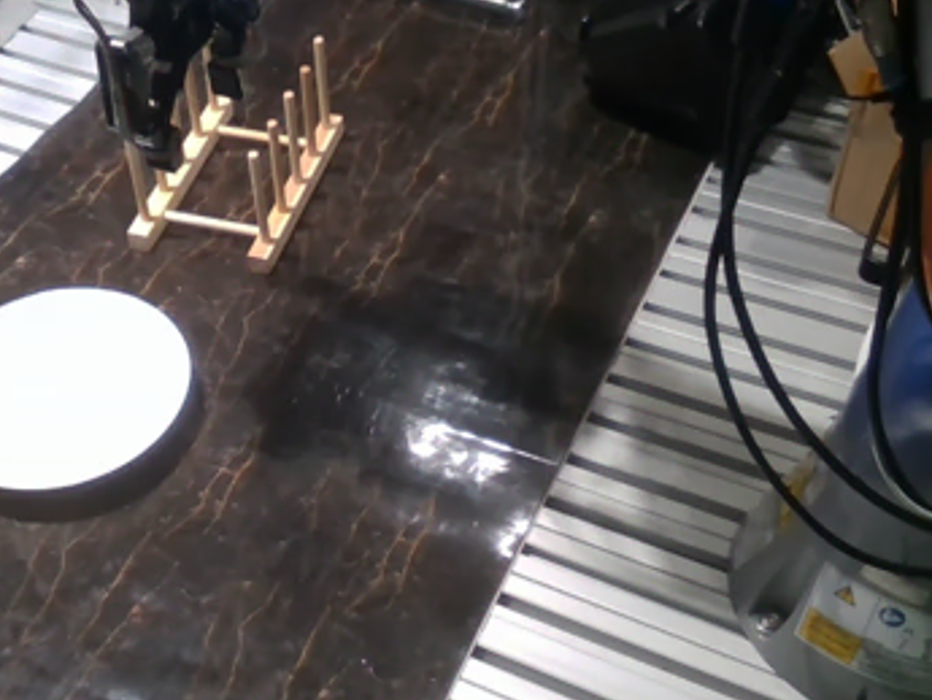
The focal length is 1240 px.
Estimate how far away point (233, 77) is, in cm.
84.0
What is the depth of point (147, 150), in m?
0.78
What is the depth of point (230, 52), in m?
0.83
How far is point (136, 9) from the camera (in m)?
0.72
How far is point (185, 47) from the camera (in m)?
0.75
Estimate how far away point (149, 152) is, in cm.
78.2
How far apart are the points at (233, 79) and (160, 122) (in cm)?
10.0
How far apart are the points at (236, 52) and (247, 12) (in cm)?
2.7
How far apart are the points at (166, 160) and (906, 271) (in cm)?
44.8
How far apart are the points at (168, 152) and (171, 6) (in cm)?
9.2
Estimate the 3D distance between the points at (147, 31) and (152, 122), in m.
0.06
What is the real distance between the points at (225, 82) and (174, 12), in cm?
11.1
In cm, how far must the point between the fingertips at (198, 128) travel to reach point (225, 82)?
4.3
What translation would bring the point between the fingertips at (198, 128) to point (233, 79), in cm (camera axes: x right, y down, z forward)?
2.2, -3.6, 1.4
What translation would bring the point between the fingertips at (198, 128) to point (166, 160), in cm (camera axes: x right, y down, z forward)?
-1.6, 2.8, -3.7
